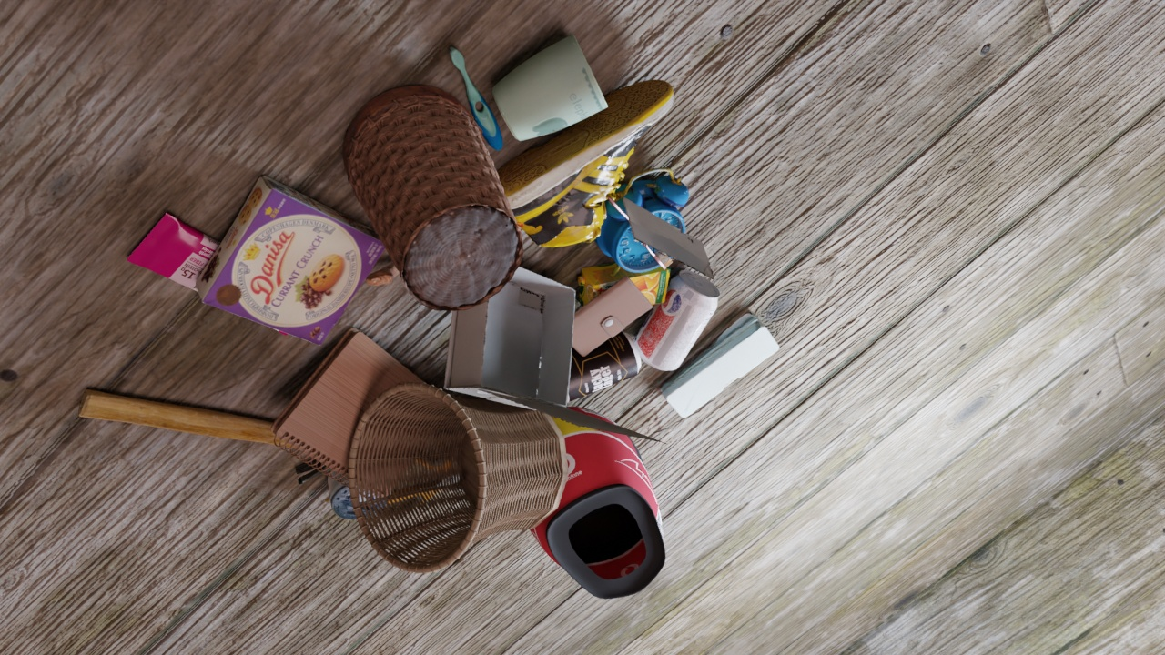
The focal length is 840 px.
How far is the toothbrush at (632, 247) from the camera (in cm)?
101.5
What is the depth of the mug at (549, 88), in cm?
90.2
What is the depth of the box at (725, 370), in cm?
134.6
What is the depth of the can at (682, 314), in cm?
121.1
